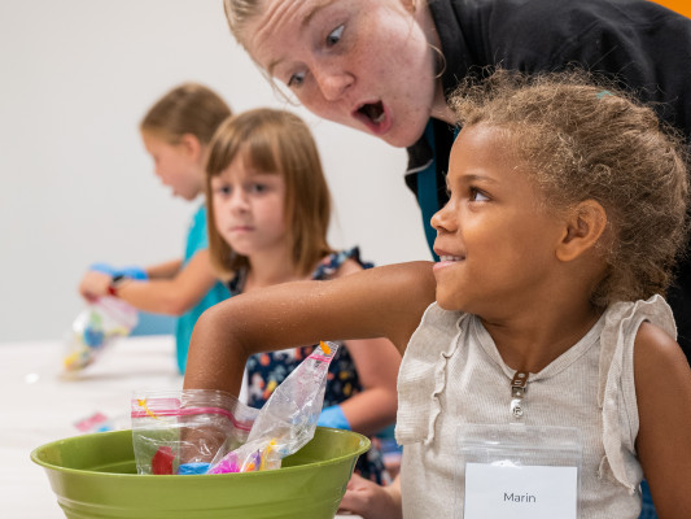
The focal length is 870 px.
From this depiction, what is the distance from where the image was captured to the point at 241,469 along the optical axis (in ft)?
2.49

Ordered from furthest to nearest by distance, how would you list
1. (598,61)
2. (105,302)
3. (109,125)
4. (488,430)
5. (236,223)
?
1. (109,125)
2. (105,302)
3. (236,223)
4. (598,61)
5. (488,430)

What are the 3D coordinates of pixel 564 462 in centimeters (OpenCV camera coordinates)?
(20, 19, 82)

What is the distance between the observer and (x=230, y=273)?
1923 millimetres

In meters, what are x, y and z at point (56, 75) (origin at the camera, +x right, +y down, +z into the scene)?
(-1.34, -0.85, 4.05)

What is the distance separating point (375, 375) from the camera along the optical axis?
1.59 meters

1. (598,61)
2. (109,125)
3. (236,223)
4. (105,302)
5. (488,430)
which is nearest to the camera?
(488,430)

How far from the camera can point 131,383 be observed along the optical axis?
2132mm

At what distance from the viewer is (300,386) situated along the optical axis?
2.69 ft

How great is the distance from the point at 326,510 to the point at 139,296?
65.0 inches

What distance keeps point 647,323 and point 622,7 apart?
18.5 inches

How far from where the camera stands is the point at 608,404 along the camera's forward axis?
31.9 inches

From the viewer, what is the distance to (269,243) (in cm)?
178

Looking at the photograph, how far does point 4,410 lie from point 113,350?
2.81 feet

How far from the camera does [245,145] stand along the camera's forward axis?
68.3 inches

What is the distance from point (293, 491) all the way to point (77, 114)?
3.66 meters

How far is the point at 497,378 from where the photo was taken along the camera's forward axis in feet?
2.84

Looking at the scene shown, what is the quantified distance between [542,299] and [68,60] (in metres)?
3.64

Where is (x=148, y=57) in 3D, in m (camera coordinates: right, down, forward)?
(-0.90, -0.92, 4.00)

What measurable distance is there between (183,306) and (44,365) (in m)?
0.44

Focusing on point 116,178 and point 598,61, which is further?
point 116,178

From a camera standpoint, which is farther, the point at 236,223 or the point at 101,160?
the point at 101,160

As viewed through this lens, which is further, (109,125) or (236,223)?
(109,125)
